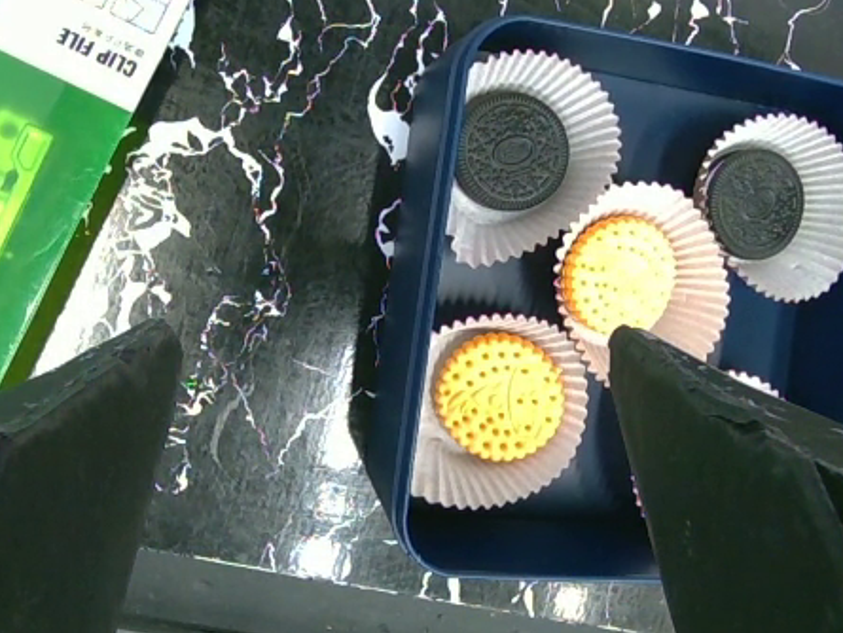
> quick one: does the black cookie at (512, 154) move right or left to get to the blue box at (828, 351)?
right
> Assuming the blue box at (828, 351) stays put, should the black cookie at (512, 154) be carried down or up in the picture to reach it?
down
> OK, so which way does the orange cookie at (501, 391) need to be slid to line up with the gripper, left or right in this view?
left
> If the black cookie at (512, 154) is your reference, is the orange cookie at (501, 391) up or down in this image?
down
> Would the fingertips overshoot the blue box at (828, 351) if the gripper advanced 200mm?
yep
